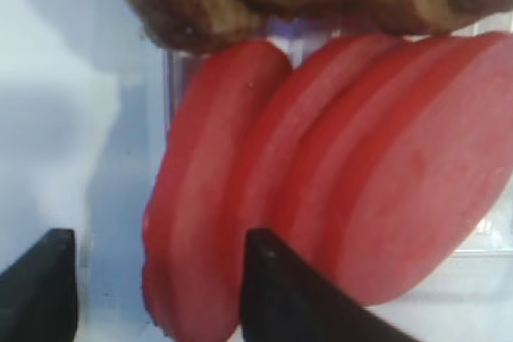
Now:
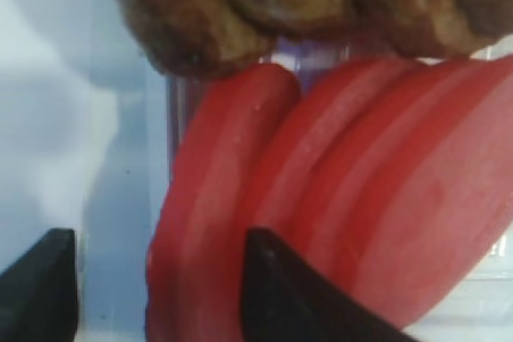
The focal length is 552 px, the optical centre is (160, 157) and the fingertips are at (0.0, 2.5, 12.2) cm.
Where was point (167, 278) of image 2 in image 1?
[162, 239]
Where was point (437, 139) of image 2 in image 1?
[418, 110]
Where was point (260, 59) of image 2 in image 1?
[251, 36]
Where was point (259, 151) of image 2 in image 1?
[250, 123]
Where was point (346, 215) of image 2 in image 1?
[332, 184]
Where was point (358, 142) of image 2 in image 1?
[343, 114]
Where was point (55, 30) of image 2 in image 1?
[59, 16]
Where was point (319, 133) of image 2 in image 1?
[306, 105]
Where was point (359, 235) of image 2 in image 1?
[344, 204]
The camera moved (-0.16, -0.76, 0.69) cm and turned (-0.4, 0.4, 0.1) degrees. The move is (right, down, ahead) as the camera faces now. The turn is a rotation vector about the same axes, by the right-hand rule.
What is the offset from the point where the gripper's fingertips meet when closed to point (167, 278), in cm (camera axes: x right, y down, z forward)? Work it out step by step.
Match in image 1: (162, 239)
Lens distortion: small
With the camera's turn undone = (162, 239) rotated by (0.4, -0.4, -0.1) degrees = (158, 235)
Disparity in y = 235 − 278 = -43 px
Pixels from centre = 235 − 157 = 78 px
Depth = (focal length × move down − pixels from centre × move ahead) / disparity = (552 × (-0.76) − 78 × 0.69) / (-43) = (-419.52 − 53.82) / (-43) = -473.34 / (-43) = 11.0 cm
Right of the camera = (x − centre x) × depth / focal length = (167 − 160) × 11.0 / 552 = 0.1 cm
Down from the camera = (y − centre y) × depth / focal length = (278 − 157) × 11.0 / 552 = 2.4 cm
From the fingertips = (right, down, depth) − fingertips = (0.1, 2.4, 11.0) − (0.0, 2.5, 12.2) = (0.1, -0.1, -1.2) cm
Between the fingers? yes
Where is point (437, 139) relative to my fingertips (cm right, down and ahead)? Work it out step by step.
Match in image 1: (418, 110)
Lens distortion: small
With the camera's turn undone = (418, 110) rotated by (0.4, -0.4, -0.1) degrees = (413, 106)
Disparity in y = 106 − 139 = -33 px
Pixels from centre = 106 − 157 = -51 px
Depth = (focal length × move down − pixels from centre × move ahead) / disparity = (552 × (-0.76) − (-51) × 0.69) / (-33) = (-419.52 − (-35.19)) / (-33) = -384.33 / (-33) = 11.6 cm
Right of the camera = (x − centre x) × depth / focal length = (437 − 160) × 11.6 / 552 = 5.8 cm
Down from the camera = (y − centre y) × depth / focal length = (139 − 157) × 11.6 / 552 = -0.4 cm
From the fingertips = (right, down, depth) − fingertips = (5.8, -0.4, 11.6) − (0.0, 2.5, 12.2) = (5.8, -2.9, -0.6) cm
Between the fingers? no
